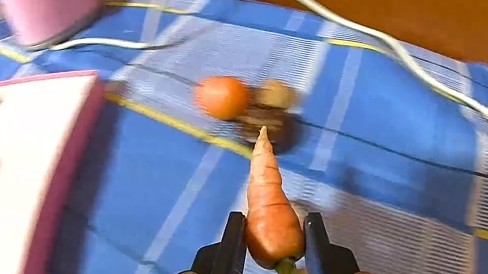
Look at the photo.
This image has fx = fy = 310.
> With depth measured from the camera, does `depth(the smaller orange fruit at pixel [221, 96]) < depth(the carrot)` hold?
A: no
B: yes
A
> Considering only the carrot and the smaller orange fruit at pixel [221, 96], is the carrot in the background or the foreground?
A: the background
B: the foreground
B
